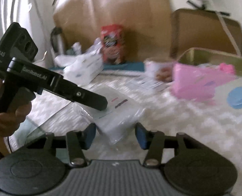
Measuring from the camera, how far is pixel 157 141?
0.078 metres

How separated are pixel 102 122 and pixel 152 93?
0.504ft

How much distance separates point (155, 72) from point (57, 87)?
0.243 m

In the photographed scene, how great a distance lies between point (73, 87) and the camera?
0.104 m

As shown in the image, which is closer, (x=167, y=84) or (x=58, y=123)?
(x=58, y=123)

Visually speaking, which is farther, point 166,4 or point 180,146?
point 166,4

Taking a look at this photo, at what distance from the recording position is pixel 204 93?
18.3 cm

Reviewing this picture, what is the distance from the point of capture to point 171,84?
27.0 centimetres

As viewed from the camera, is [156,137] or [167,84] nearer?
[156,137]

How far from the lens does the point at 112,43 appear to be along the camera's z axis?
49.4cm

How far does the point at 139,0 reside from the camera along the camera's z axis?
1.418ft

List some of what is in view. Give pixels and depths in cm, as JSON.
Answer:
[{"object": "white tissue pack", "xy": [84, 68], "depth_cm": 33.5}, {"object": "red snack box", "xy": [113, 43], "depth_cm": 49.5}]

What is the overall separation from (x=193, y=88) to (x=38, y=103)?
352mm

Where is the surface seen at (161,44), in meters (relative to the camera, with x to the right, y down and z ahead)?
(0.187, -0.240, 0.506)

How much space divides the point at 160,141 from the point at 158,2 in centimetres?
57.4

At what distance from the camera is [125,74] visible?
1.236 ft

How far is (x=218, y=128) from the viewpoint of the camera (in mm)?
132

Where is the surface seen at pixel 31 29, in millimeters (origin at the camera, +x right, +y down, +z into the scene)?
(-614, -474, 584)
